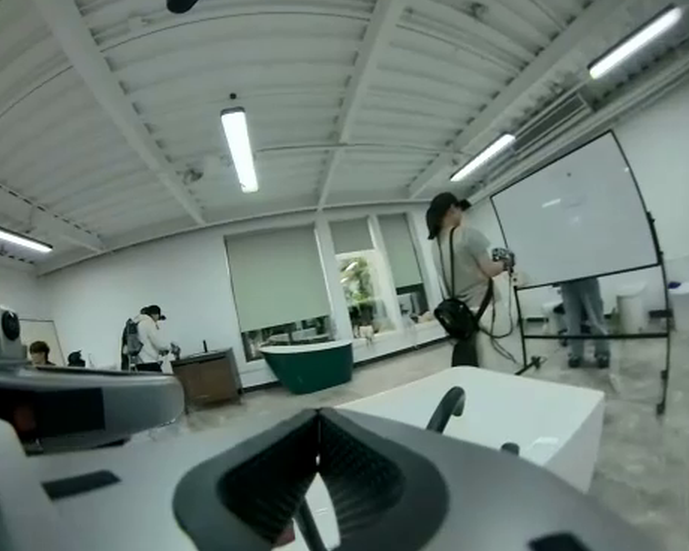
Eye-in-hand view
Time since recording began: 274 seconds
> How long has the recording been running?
274 seconds
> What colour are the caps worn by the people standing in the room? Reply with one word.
Black
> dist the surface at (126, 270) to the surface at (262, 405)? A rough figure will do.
3.1 metres
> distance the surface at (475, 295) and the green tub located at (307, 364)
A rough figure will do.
2.1 metres
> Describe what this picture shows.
A wide-angle view over a gripper shows a bright white room with bathtubs, a whiteboard on a stand, windows with blinds, and several people standing around.
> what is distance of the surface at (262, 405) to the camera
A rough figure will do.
2.4 metres
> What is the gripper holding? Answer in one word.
Nothing
